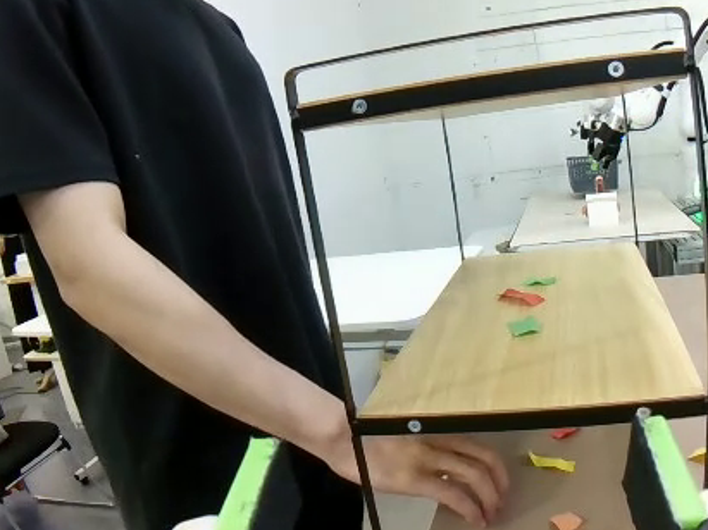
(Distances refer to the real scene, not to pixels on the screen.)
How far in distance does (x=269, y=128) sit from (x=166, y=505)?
37.7cm

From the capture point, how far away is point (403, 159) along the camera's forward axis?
3481mm

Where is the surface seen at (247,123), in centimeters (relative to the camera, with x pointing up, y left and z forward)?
(13.6, 10.4, 58.2)

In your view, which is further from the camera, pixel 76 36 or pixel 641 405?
pixel 76 36

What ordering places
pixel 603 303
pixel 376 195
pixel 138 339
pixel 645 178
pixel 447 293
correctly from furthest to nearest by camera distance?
1. pixel 376 195
2. pixel 645 178
3. pixel 447 293
4. pixel 603 303
5. pixel 138 339

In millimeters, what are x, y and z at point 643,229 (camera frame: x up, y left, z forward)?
(114, -894, 1782)

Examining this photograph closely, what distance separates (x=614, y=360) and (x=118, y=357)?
36.1cm

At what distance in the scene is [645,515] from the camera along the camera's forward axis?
117 millimetres

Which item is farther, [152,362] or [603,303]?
[603,303]

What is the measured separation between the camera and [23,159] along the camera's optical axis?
14.76 inches

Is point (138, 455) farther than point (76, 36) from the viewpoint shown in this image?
Yes

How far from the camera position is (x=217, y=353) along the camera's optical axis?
42.2cm

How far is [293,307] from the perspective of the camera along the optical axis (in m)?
0.584

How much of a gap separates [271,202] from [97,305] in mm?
231

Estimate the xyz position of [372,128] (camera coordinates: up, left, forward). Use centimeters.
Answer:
(75.6, -9.6, 337.8)

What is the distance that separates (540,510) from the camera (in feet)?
1.539

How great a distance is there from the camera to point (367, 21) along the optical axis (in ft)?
10.983

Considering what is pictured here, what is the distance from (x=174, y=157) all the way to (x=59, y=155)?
0.110m

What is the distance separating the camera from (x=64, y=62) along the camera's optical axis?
396 millimetres

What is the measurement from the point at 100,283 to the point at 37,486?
7.114 ft

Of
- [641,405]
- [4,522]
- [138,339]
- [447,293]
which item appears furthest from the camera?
[4,522]

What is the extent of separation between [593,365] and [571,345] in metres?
0.042

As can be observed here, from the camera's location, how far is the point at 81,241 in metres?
0.398
